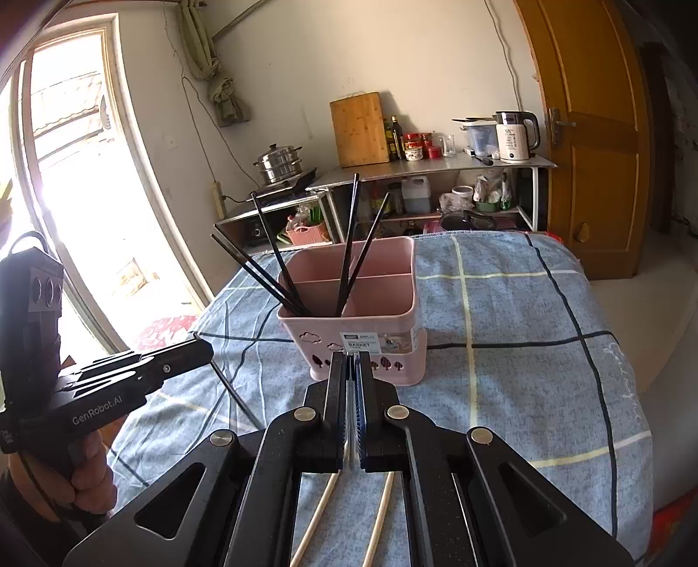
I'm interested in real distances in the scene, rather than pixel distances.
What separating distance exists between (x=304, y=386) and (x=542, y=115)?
1.770 meters

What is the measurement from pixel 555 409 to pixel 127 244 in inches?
160.20

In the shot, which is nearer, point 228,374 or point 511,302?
point 511,302

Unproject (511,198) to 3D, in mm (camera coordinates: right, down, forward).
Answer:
(929, -537, 1252)

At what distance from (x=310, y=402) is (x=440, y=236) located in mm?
521

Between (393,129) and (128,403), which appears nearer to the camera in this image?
(128,403)

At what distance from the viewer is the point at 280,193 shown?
1334 mm

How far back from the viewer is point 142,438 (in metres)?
0.292

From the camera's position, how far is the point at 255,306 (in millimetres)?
520

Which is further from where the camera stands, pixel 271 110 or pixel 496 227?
pixel 271 110

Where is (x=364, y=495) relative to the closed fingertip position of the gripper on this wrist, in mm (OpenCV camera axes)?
(15, 154, 70)

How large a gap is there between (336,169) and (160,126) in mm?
1100

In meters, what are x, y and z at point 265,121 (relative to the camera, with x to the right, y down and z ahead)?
(-0.549, -1.145, 1.476)

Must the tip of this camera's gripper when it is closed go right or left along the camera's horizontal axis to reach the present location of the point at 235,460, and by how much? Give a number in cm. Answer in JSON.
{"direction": "left", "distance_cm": 3.3}

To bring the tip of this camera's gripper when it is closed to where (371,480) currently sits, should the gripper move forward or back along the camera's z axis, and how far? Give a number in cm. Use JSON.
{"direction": "forward", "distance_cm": 8.1}

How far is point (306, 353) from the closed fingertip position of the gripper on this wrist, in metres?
0.192

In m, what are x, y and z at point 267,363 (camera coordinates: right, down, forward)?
(-0.118, 0.105, 0.378)

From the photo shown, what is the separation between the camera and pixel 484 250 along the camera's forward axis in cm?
46.0

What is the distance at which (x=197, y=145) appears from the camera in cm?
124.4

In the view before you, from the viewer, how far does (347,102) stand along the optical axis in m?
1.282

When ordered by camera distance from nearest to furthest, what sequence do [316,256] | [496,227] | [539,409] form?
[539,409] → [316,256] → [496,227]

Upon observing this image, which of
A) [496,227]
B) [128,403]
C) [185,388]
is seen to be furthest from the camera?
[496,227]

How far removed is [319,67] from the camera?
1.192m

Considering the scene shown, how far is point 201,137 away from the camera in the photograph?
1260 millimetres

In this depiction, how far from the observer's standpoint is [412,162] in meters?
1.269

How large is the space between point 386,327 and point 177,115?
167.9cm

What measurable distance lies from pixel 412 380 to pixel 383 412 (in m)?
0.227
